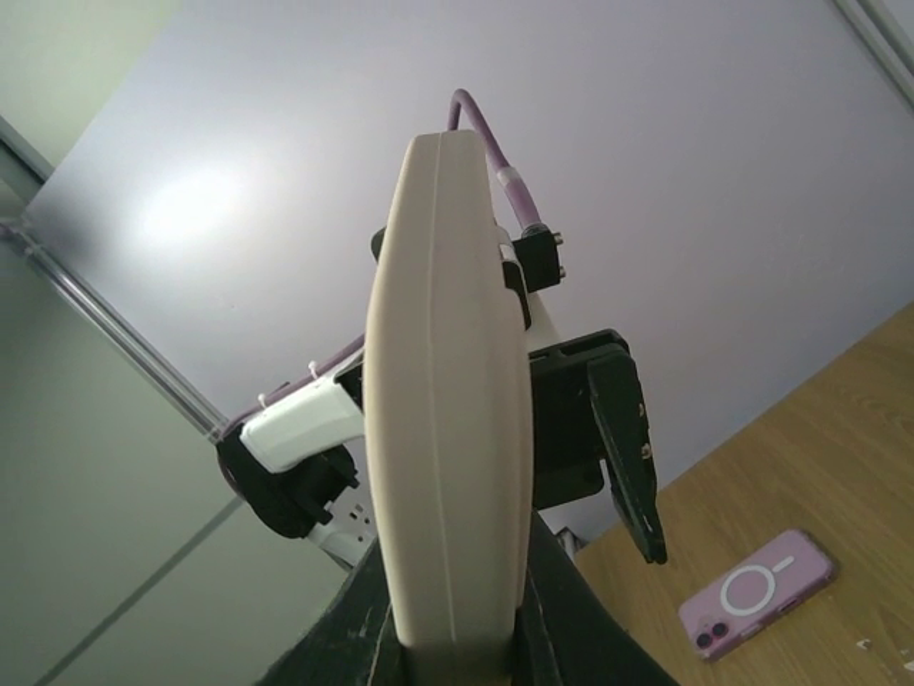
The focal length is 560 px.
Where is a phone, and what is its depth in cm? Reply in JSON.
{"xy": [789, 568], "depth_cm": 51.8}
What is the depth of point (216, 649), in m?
1.018
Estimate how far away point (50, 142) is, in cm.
84.3
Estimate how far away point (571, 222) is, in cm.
76.7
